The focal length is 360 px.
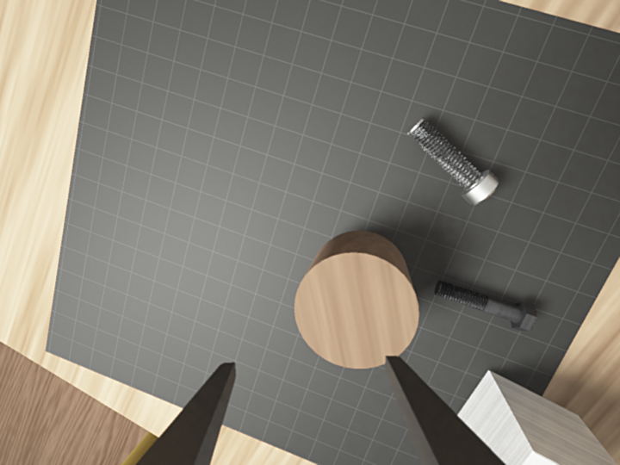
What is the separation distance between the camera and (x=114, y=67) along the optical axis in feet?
0.614

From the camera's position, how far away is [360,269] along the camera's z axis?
0.460ft

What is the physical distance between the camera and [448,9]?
157 mm

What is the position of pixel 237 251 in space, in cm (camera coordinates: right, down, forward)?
(-3.9, 1.0, 19.6)

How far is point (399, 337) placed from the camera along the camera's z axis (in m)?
0.143

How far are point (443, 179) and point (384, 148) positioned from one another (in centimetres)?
3.1

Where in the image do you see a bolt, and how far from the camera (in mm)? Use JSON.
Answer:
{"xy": [455, 164], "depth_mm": 158}

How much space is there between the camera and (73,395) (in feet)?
3.937

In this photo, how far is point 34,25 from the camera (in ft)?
0.626

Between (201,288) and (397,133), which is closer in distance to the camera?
(397,133)

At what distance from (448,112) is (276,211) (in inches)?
3.71

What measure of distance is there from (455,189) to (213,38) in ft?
0.451

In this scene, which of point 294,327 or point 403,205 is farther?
point 294,327

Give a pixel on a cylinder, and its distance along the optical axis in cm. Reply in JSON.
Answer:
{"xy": [357, 301], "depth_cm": 14.3}

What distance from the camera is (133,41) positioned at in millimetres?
183

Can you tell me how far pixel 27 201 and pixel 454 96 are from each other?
0.241m

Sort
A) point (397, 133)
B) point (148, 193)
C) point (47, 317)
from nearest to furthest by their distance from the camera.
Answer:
point (397, 133)
point (148, 193)
point (47, 317)

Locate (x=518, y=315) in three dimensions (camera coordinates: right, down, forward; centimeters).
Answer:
(9.7, 3.9, 16.8)

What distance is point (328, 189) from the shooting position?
0.594ft
